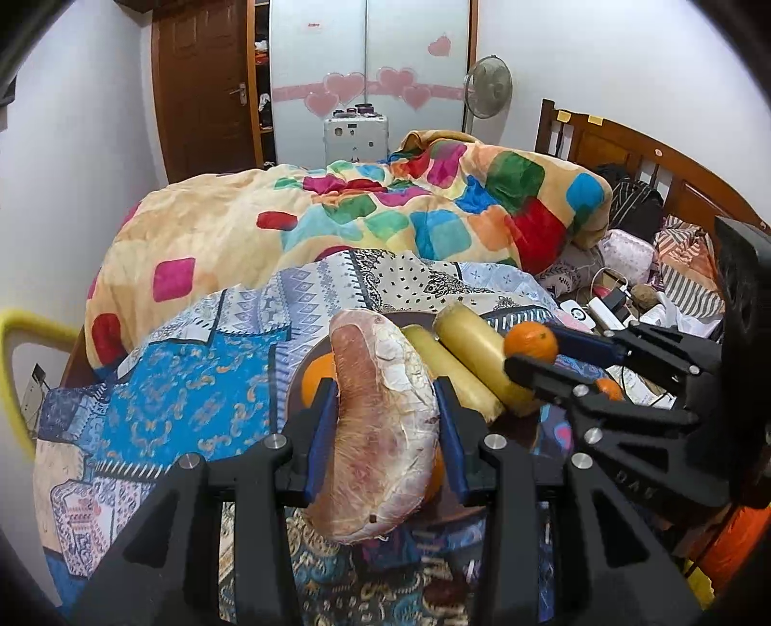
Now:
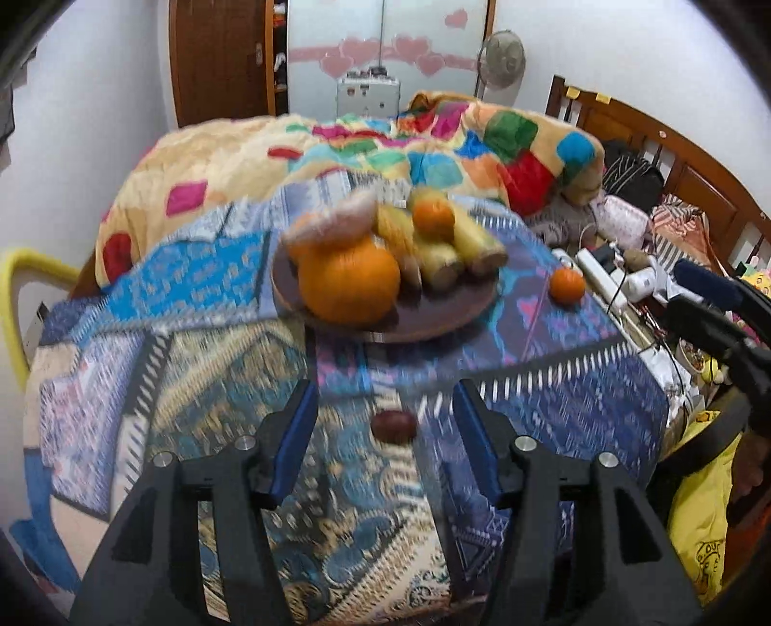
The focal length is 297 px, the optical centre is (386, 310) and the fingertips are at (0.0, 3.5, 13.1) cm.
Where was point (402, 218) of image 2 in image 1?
[428, 347]
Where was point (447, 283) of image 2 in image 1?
[486, 428]
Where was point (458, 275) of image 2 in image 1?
[497, 417]
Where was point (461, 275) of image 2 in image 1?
[501, 416]
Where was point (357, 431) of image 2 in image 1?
[411, 600]
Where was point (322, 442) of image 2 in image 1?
[379, 614]
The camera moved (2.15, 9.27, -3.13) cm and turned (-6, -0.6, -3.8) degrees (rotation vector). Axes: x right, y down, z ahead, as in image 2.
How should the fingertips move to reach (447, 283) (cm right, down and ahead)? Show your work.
Match in image 1: (486, 428)
Lens distortion: too large to triangulate
Estimated depth ≈ 23.4 cm
Right of the camera = (x - centre x) × depth / focal length = (447 - 386) × 23.4 / 297 = 4.8 cm
Down from the camera = (y - centre y) × depth / focal length = (283 - 310) × 23.4 / 297 = -2.1 cm
Offset = (right, down, depth) - fingertips = (4.8, -2.1, 23.4) - (0.0, 3.5, 13.1) = (4.8, -5.6, 10.3) cm
Between the fingers? no
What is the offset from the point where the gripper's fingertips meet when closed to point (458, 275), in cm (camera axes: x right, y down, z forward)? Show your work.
Match in image 1: (497, 417)
Lens distortion: too large to triangulate
Estimated depth ≈ 24.1 cm
Right of the camera ≈ 6.0 cm
Down from the camera ≈ -2.9 cm
Offset = (right, down, depth) - fingertips = (6.0, -2.9, 24.1) - (0.0, 3.5, 13.1) = (6.0, -6.4, 11.0) cm
Between the fingers? no
